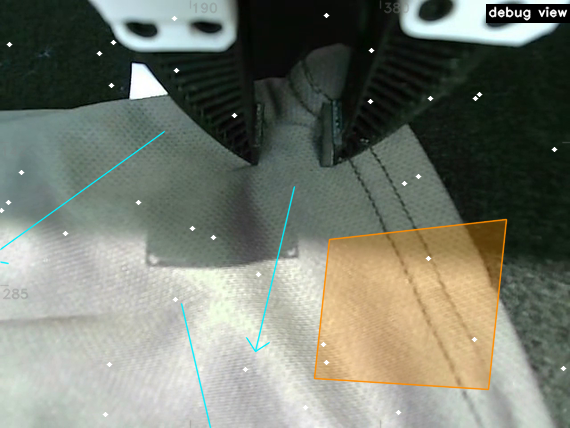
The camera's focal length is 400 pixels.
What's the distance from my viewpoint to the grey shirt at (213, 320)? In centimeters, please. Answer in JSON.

{"result_cm": 13}

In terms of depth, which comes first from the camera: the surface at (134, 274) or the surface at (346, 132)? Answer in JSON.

{"result": "surface at (346, 132)"}

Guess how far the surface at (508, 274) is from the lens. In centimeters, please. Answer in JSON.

{"result_cm": 12}

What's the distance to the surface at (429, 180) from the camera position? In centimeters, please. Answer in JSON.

{"result_cm": 12}

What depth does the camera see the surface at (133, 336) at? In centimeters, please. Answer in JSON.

{"result_cm": 13}

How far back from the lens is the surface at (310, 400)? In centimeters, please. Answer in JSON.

{"result_cm": 12}

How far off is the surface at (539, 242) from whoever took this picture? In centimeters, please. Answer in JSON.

{"result_cm": 12}

